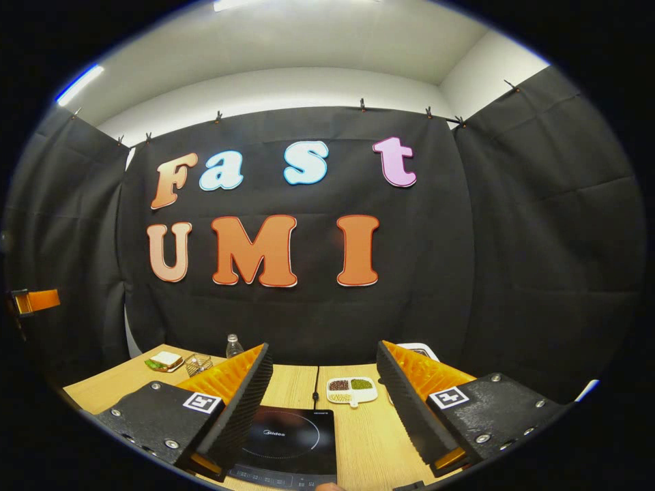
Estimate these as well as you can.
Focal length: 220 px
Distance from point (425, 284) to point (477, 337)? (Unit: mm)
413
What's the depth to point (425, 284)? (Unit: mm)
813
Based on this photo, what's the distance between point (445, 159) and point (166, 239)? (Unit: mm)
1360
